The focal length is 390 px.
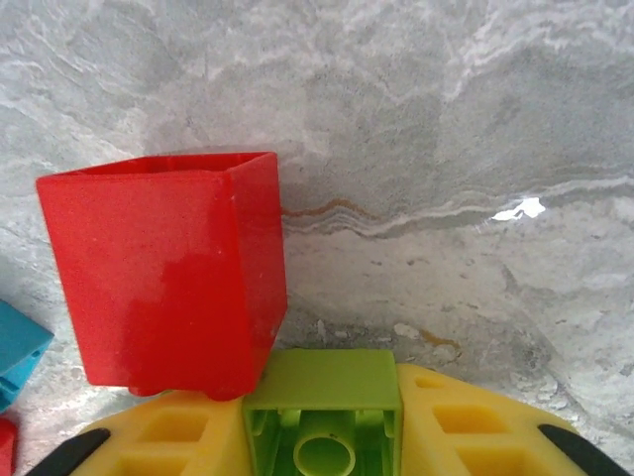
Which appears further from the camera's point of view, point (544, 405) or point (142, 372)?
point (544, 405)

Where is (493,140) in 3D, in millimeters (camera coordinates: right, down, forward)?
(36, -20, 79)

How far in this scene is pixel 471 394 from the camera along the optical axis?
0.241 feet

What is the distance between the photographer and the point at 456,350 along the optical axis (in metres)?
0.094

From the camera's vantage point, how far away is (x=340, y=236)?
0.089 metres

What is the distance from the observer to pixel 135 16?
0.260 ft

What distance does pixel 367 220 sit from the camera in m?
0.087

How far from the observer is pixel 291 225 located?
0.293 ft

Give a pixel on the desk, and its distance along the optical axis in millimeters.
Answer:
(446, 149), 80 millimeters

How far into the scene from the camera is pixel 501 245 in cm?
8.5

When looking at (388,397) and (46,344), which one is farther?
(46,344)

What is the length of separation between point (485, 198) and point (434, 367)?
0.143ft

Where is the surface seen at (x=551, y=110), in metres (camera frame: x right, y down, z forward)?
(0.046, -0.025, 0.076)

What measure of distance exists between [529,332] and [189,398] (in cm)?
7.7

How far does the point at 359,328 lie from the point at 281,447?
3.5cm

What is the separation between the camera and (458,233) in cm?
8.5

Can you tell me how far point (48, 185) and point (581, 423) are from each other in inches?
5.00
